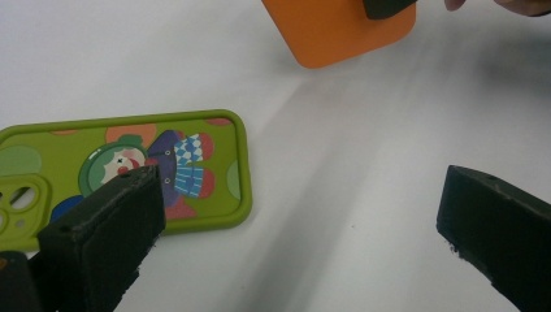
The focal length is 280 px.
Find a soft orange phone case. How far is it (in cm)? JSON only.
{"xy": [329, 33], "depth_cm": 16.9}
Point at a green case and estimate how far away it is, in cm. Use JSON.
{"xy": [61, 157], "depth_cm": 16.4}
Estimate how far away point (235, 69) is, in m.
0.213
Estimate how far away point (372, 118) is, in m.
0.202
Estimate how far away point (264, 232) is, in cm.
16.3
